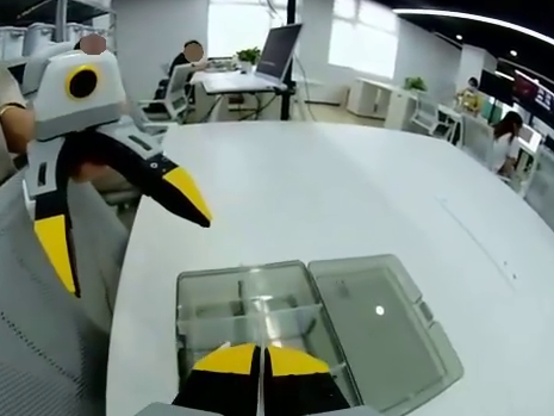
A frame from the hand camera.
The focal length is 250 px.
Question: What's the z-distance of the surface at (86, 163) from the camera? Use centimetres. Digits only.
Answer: 17.1

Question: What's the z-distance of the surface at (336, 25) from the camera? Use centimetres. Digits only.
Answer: 385.2

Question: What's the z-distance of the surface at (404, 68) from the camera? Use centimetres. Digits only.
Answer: 435.4

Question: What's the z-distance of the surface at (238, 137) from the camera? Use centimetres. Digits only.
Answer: 62.8

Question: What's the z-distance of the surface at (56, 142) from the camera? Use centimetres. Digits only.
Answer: 13.0

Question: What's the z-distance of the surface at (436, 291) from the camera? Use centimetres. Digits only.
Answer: 26.4

